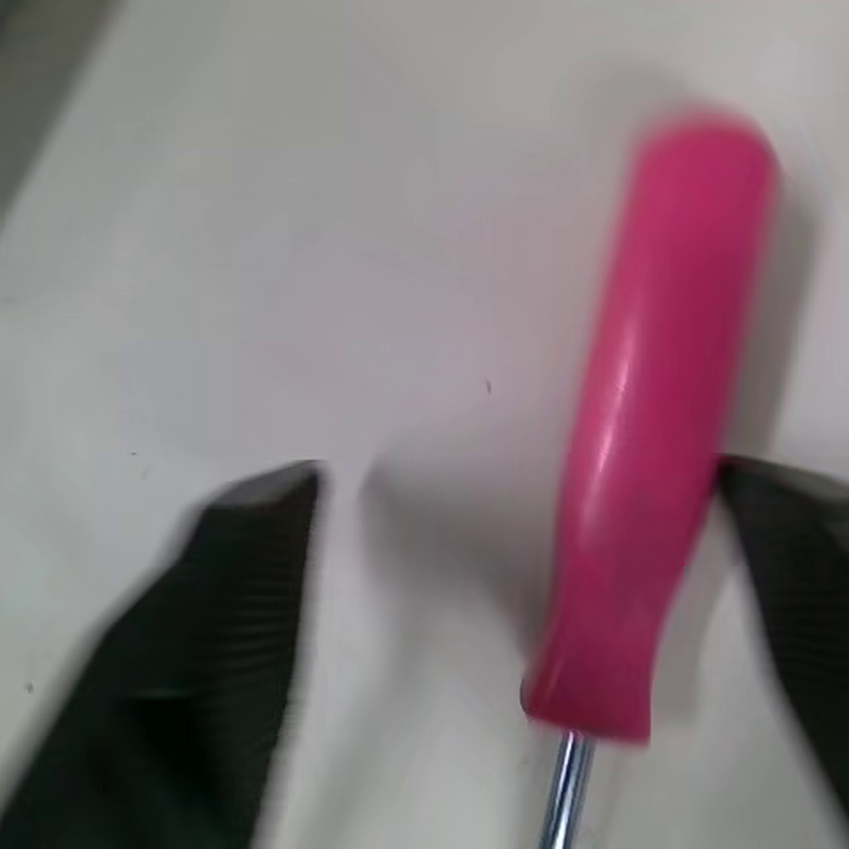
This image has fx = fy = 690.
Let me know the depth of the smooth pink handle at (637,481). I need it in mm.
Approximately 90 mm
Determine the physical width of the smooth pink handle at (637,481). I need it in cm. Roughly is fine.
Approximately 2 cm
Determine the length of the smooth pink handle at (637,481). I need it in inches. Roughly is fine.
Approximately 3 in
